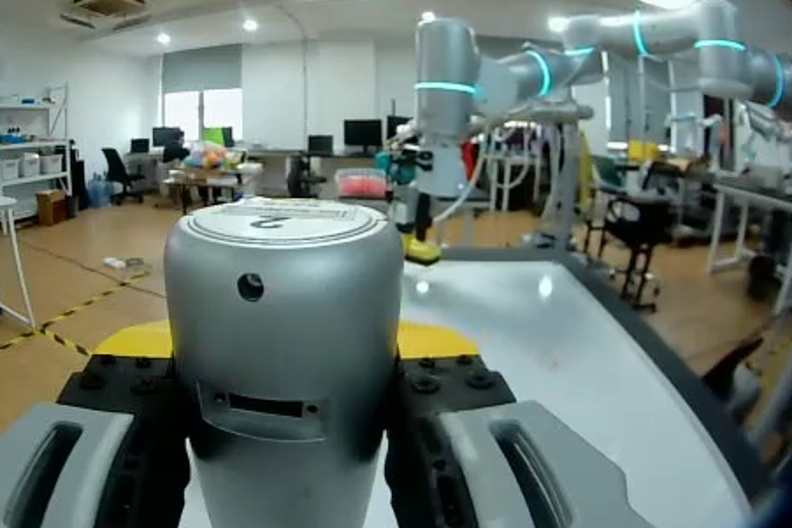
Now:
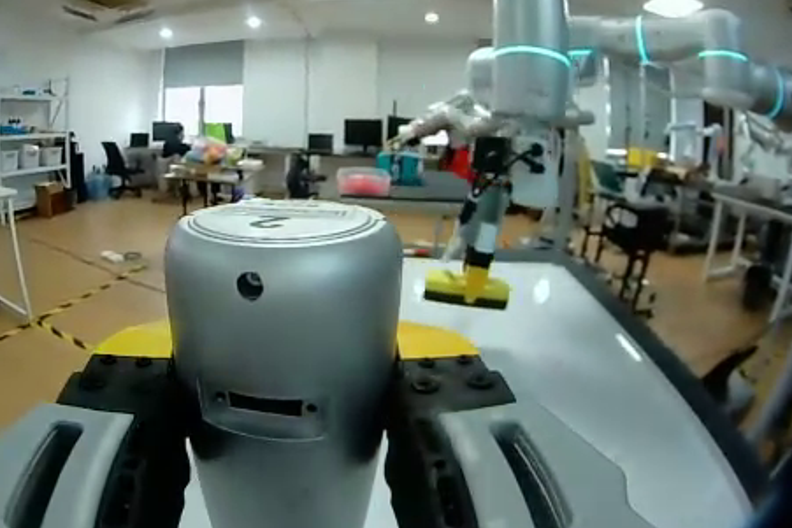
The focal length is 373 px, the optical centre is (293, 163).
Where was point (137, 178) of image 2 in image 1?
[138, 183]
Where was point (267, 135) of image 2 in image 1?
[267, 138]
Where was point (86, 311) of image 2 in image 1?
[89, 318]
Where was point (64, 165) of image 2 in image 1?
[64, 173]
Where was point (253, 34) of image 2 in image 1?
[250, 37]
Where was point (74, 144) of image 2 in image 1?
[74, 152]
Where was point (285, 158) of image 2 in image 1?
[285, 161]
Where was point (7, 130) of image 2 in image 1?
[7, 139]
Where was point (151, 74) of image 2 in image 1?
[150, 80]
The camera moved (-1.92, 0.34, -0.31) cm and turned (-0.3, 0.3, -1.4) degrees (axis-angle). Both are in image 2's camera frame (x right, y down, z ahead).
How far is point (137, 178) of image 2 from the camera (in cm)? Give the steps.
Match in image 1: (138, 183)
Lens distortion: too large to triangulate
Estimated depth ≈ 528.0 cm
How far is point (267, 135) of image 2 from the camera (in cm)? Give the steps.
Match in image 1: (267, 138)
Lens distortion: small
With the camera's turn undone = (267, 138) rotated by (0.3, -0.3, 1.4) degrees = (266, 135)
Shift in x = 266 − 267 = -1 px, too small to triangulate
Estimated depth ≈ 524.7 cm
